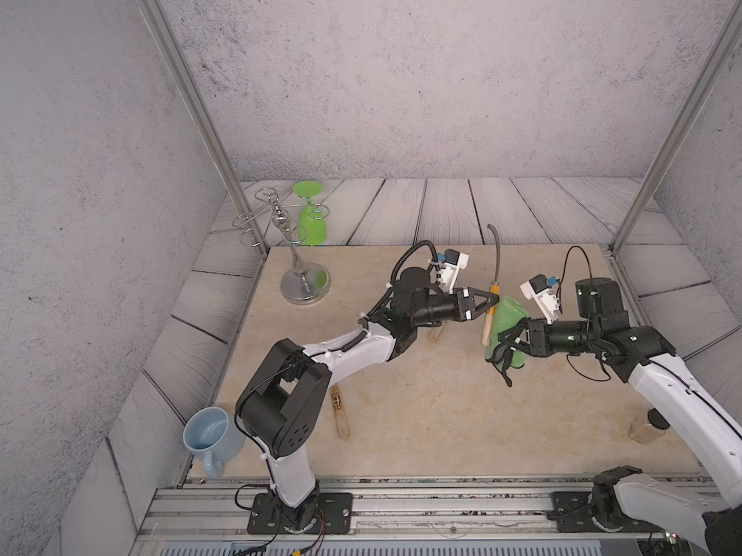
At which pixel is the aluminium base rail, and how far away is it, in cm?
(510, 508), 76.2 cm
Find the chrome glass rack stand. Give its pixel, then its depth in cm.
(308, 284), 113.5 cm
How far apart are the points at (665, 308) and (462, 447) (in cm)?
69.7
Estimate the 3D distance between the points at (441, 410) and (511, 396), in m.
0.173
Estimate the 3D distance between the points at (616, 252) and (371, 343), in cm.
101.2
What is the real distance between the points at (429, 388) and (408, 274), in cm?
37.2
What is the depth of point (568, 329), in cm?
64.6
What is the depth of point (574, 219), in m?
1.199
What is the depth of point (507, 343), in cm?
71.1
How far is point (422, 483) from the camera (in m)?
0.807
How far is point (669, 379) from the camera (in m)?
0.495
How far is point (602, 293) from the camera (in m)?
0.587
